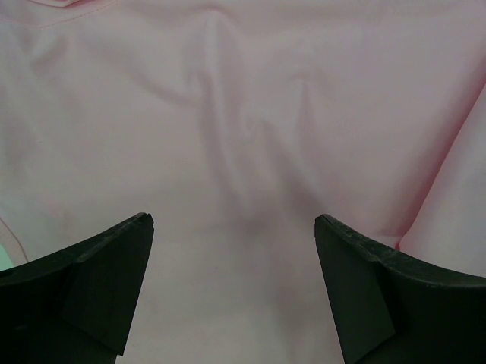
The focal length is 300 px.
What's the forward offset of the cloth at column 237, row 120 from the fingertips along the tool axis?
11 cm
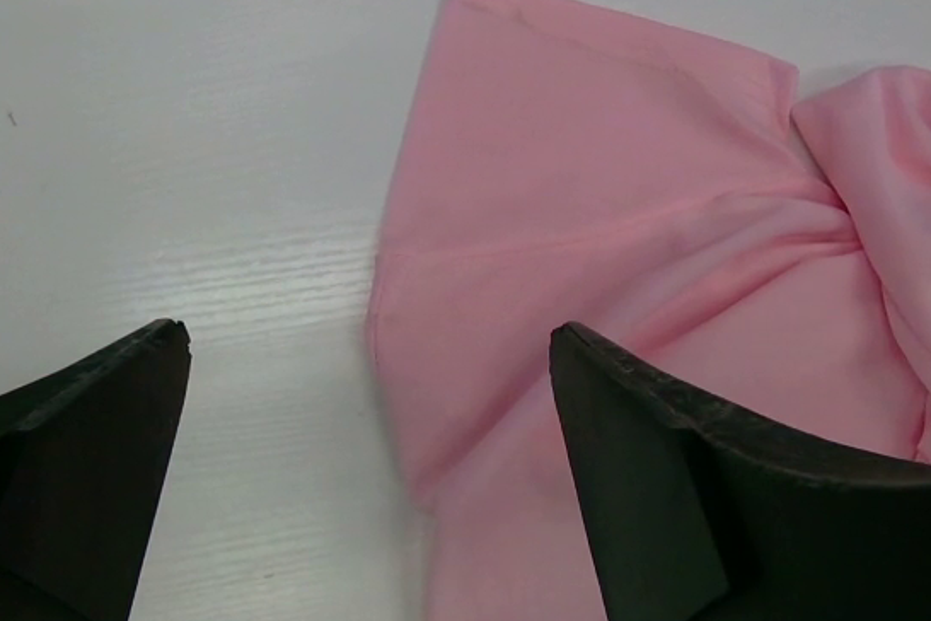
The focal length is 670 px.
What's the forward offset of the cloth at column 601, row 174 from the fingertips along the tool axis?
12 cm
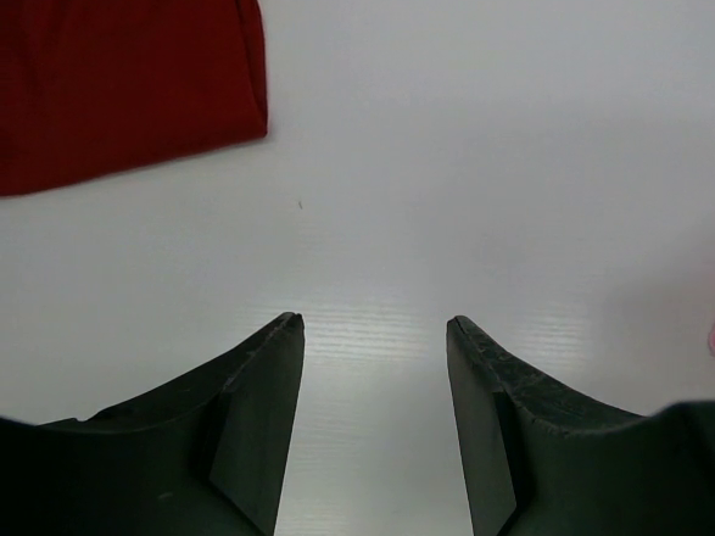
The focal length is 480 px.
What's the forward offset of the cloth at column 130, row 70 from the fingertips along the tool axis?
27 cm
